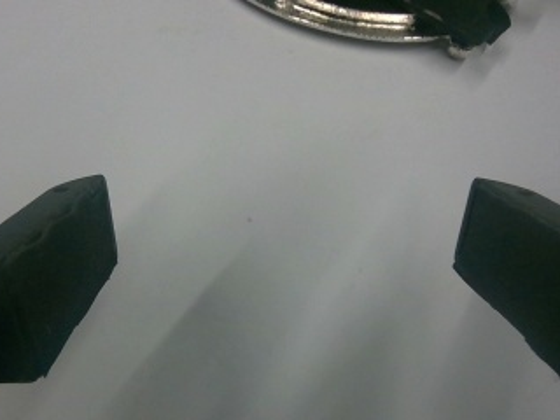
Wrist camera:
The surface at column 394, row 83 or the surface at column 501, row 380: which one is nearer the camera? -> the surface at column 501, row 380
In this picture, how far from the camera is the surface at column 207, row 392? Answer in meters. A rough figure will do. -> ~0.11 m
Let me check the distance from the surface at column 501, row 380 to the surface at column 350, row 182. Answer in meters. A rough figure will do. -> ~0.08 m
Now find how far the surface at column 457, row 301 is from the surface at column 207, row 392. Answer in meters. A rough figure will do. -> ~0.08 m
